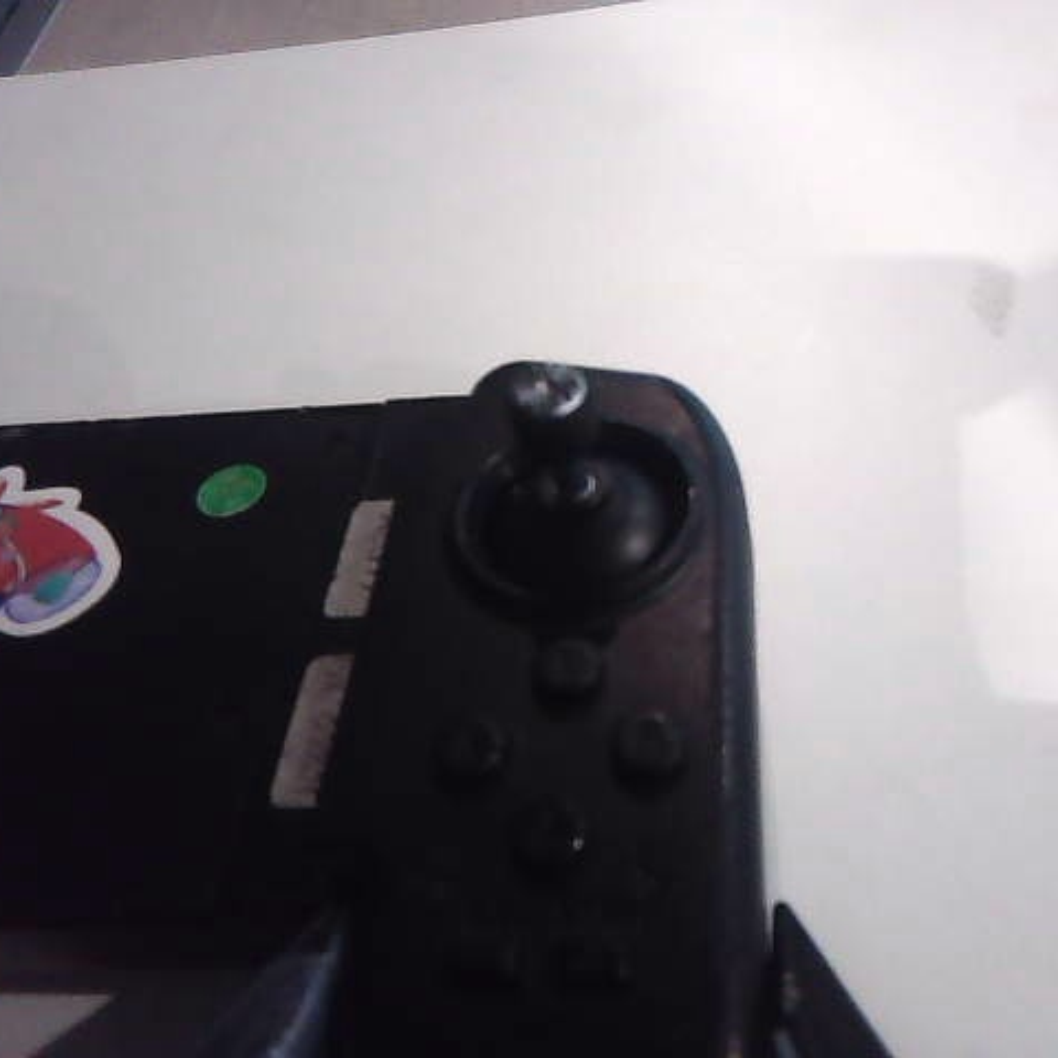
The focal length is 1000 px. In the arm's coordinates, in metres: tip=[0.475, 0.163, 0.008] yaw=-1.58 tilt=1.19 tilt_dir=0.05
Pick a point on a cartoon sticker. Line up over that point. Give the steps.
Cartoon sticker: pixel (23, 560)
Spot straight below the gripper: (556, 915)
Offset right in the image ≈ -0.081 m
Offset up in the image ≈ 0.051 m
Image right, in the arm's axes = (cos(yaw), sin(yaw)) = (cos(-1.58), sin(-1.58)) = (-0.009, -1.000)
Image up, in the arm's axes = (-sin(yaw), cos(yaw)) = (1.000, -0.009)
Move = offset right × image right + offset up × image up = -0.081 × (-0.009, -1.000) + 0.051 × (1.000, -0.009) = (0.052, 0.081) m
New position = tip + move = (0.475, 0.163) + (0.052, 0.081) = (0.527, 0.244) m
Distance to move = √(0.052² + 0.081²) = 0.096 m
Lined up before the move (within 0.02 m)? 0.096 ≥ 0.02, so no
